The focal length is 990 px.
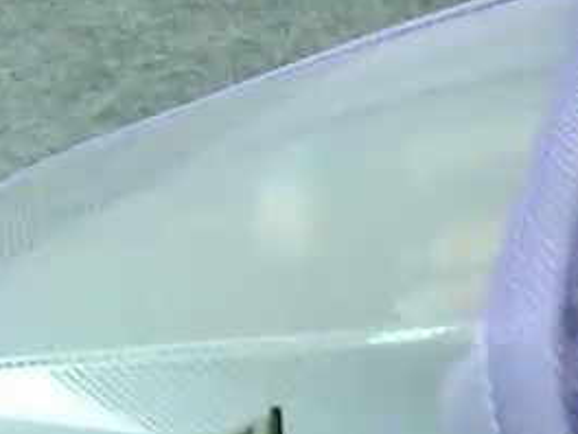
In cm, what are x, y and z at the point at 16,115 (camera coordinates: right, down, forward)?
(-9.4, -3.5, 35.7)

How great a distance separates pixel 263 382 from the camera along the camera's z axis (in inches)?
6.44

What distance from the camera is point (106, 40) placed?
0.388 metres

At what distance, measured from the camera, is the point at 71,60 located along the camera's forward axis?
37.9 centimetres

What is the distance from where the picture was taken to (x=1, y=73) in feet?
1.216

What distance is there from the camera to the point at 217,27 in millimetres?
401

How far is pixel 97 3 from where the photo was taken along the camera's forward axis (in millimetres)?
403

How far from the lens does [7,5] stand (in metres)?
0.396

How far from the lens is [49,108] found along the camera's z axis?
0.361 meters

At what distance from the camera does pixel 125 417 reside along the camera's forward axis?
179mm
